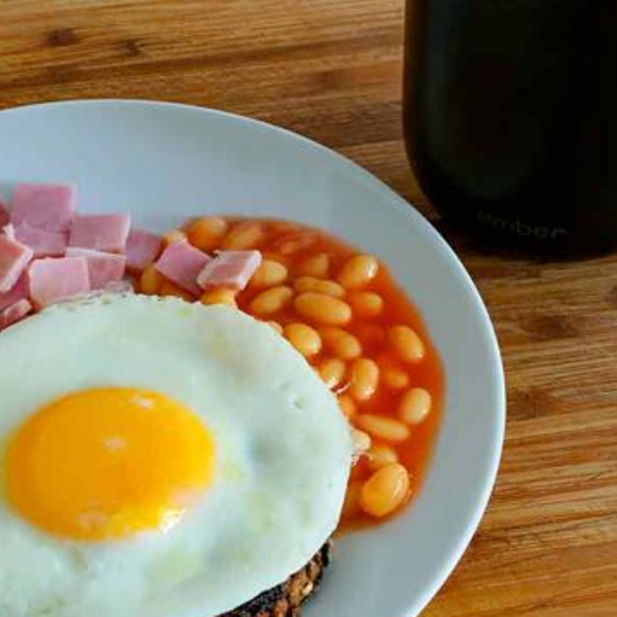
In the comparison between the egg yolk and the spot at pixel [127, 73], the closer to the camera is the egg yolk.
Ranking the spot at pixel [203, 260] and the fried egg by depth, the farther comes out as the spot at pixel [203, 260].
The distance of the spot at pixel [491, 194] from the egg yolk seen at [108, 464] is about 13.4 centimetres.
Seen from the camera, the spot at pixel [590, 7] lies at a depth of 53.2 centimetres.
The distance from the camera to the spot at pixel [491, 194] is 58.5 centimetres.
